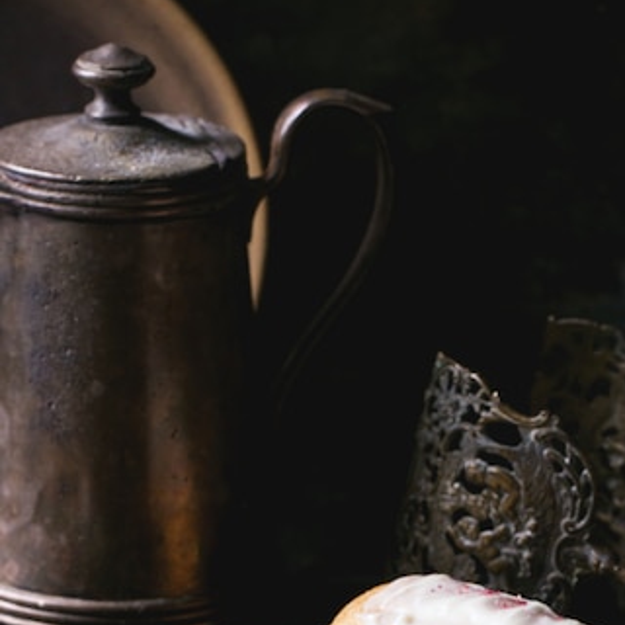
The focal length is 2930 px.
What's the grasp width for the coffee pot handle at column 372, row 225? Roughly 45 millimeters.
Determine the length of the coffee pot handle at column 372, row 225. Roughly 114 millimeters.
